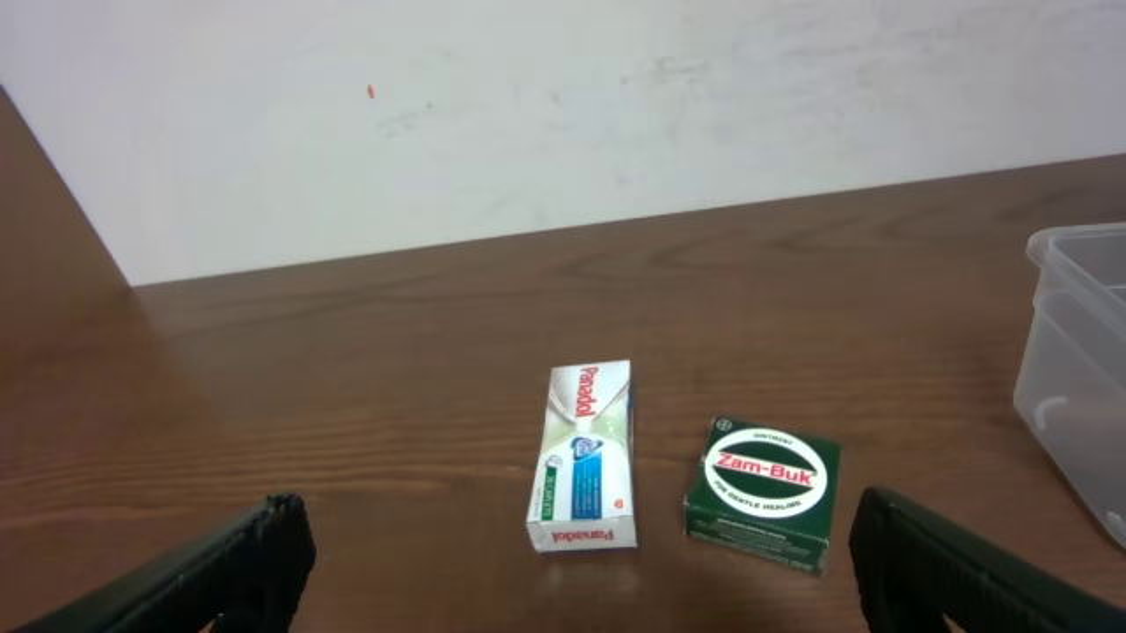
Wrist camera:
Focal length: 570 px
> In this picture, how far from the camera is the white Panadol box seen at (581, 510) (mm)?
Looks like 268 millimeters.
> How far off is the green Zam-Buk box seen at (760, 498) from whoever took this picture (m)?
Close to 0.260 meters.
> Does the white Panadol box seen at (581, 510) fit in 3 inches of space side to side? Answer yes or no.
Yes.
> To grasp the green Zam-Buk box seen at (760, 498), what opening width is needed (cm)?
Maybe 6.1 centimeters.
